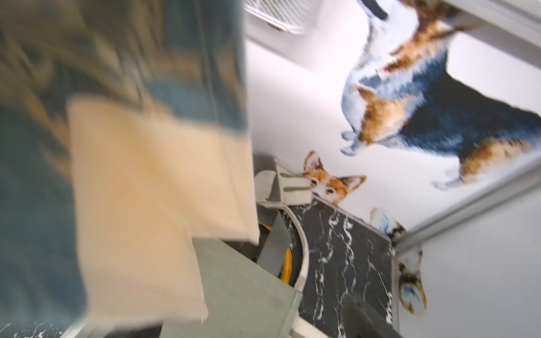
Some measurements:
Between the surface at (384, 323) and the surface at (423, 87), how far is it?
42.0 centimeters

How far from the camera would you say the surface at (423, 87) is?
39.0 centimeters

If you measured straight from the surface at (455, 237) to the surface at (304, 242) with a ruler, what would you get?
31.7 centimeters

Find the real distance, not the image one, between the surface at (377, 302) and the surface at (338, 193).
23.9 centimeters

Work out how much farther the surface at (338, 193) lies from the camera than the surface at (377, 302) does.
12.8 centimeters

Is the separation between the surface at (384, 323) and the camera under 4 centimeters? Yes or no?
No

